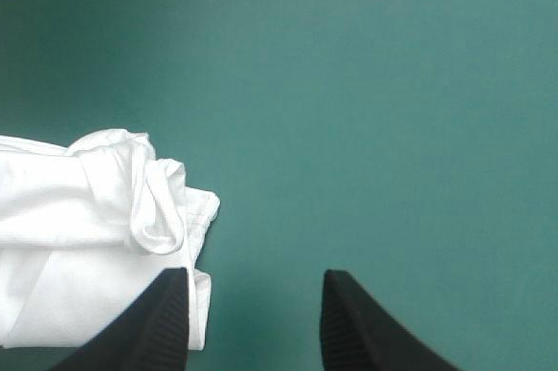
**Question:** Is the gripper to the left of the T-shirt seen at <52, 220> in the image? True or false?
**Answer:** False.

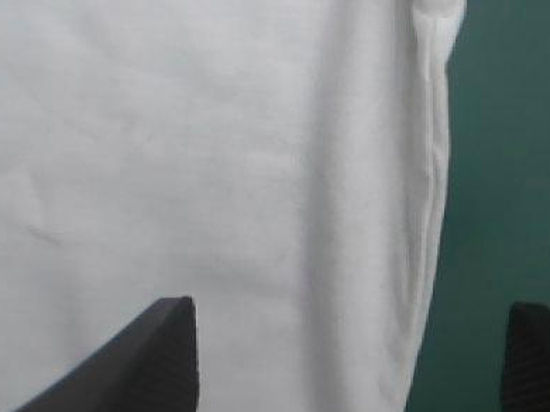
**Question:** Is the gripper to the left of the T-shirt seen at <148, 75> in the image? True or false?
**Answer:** False.

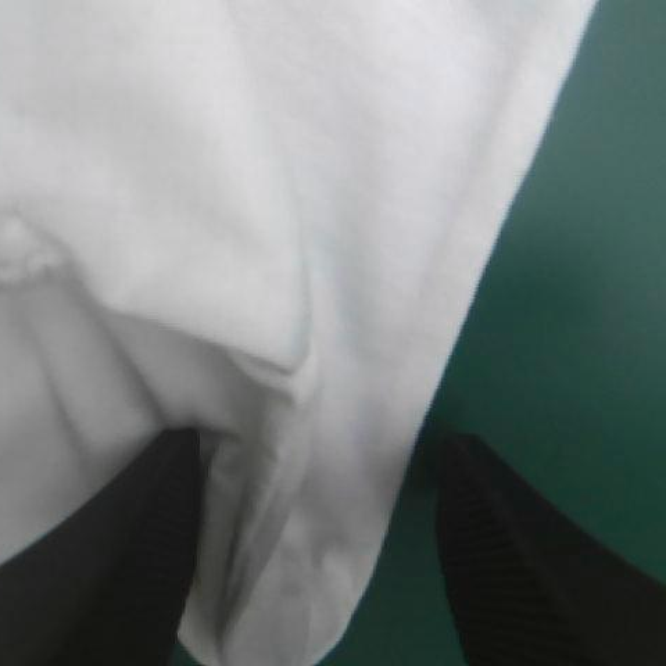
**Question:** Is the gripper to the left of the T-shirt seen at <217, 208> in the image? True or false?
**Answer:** False.

